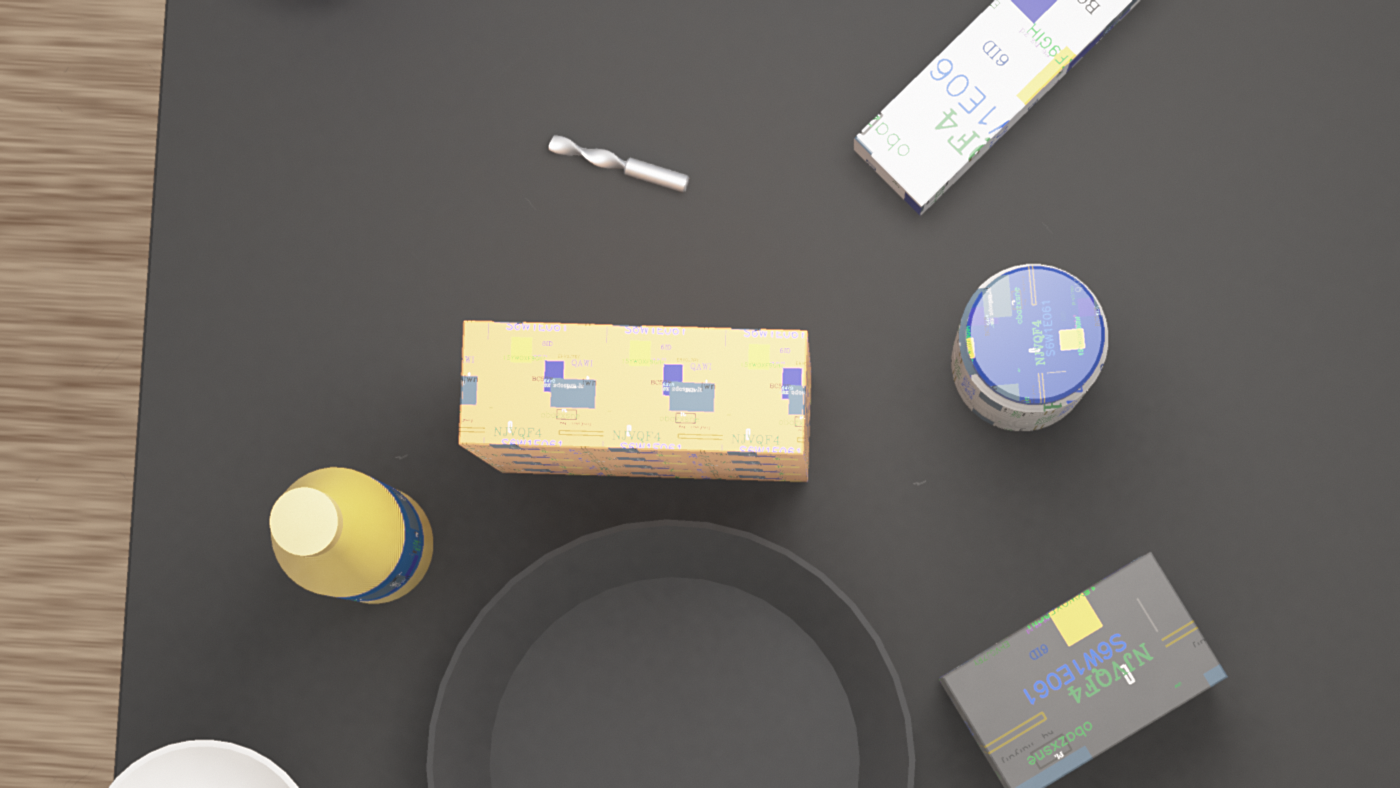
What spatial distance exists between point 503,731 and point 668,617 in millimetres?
101

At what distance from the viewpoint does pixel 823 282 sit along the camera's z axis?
5.786ft

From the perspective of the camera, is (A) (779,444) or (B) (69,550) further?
(B) (69,550)

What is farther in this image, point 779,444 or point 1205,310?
point 1205,310

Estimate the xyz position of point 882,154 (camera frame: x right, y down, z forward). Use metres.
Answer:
(0.091, -0.119, 1.730)

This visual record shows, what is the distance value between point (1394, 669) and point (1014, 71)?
354mm

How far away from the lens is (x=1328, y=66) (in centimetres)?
176.3

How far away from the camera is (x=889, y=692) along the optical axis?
5.595 ft

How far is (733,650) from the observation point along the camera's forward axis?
1745 mm

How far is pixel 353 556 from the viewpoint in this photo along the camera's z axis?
5.220ft

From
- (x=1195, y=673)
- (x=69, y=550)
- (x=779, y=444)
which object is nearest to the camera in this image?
(x=779, y=444)

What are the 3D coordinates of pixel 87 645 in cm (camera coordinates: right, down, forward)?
(-43.2, 17.7, 244.6)

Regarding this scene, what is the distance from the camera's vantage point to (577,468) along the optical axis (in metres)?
1.71

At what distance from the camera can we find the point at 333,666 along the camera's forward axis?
1757 mm

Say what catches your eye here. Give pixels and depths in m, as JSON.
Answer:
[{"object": "bottle", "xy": [351, 536], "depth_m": 1.575}, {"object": "box", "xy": [1083, 676], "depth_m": 1.661}]

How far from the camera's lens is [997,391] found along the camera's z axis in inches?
63.55

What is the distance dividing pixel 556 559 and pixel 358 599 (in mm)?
101

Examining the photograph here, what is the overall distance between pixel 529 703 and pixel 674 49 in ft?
1.12
